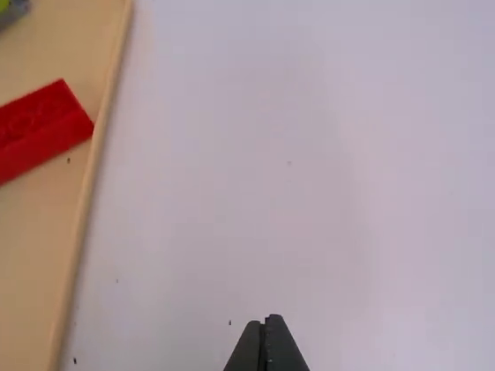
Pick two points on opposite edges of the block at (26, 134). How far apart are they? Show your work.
True size: about 3.7 cm
Edge pixels: (10, 103), (41, 163)
Size in pixels = sqrt((41 - 10)^2 + (163 - 103)^2) = 68 px
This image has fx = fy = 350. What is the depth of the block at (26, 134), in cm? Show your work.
Depth = focal length * true size / size in pixels = 350 * 3.7 / 68 = 19.0 cm
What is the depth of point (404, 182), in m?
0.202
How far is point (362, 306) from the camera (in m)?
0.172
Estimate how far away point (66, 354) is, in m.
0.162
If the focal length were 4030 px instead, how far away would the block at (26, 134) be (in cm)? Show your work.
Depth = focal length * true size / size in pixels = 4030 * 3.7 / 68 = 219.3 cm
